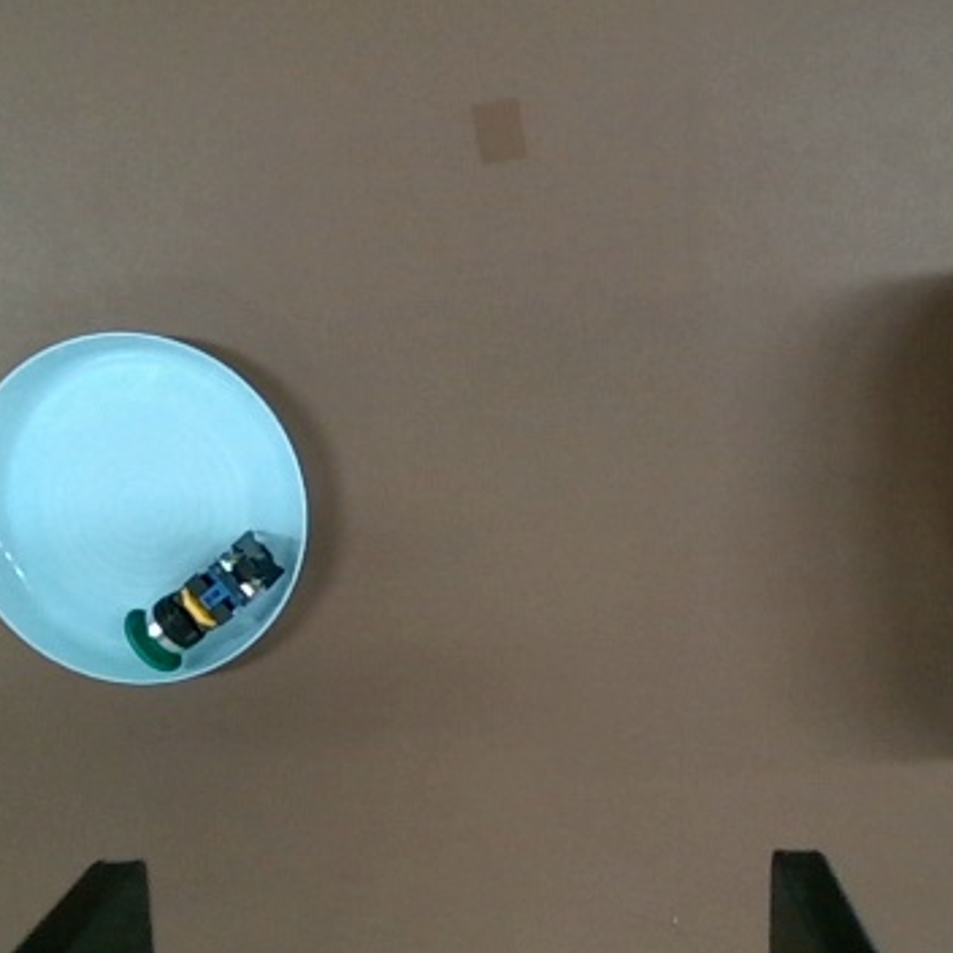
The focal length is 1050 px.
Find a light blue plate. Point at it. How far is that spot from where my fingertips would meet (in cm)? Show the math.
Where the fingertips would meet: pixel (468, 873), depth ≈ 16.4 cm
Light blue plate: pixel (125, 453), depth ≈ 55.1 cm
Forward = object depth - fingertip depth = 55.1 - 16.4 = 38.7 cm
Right of the fingertips ≈ -20.5 cm
Down from the fingertips ≈ -7.5 cm
Straight-line distance = √(forward² + right² + down²) = √(38.7² + (-20.5)² + (-7.5)²) = 44.4 cm
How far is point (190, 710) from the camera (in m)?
0.57
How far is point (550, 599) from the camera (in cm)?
55.6
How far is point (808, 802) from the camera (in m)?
0.57
